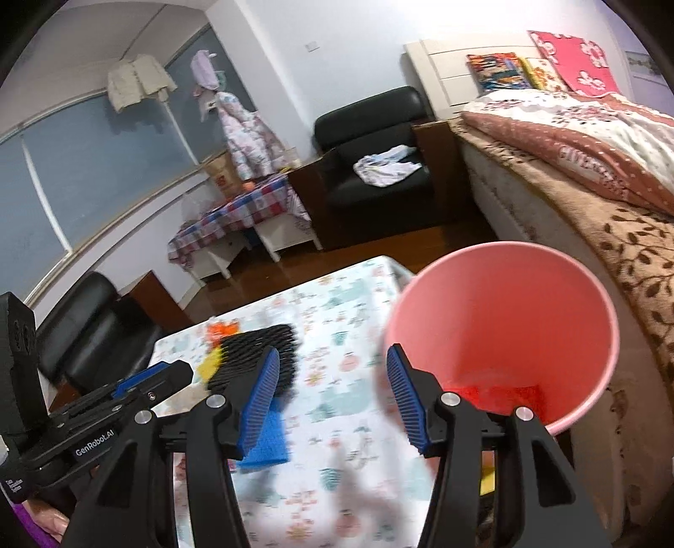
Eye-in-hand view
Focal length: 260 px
nearer to lens (the spot at 458,141 / the bin at 506,329) ... The bin at 506,329
less depth (the spot at 215,430 vs the spot at 418,87) ... The spot at 215,430
depth reading for the spot at 365,209 ... 53.0 inches
the spot at 398,96 vs the spot at 130,409 closest ... The spot at 130,409
distance camera to the spot at 466,433 ... 2.4 inches
spatial distance the bin at 506,329 to the spot at 365,209 ... 45.4 inches
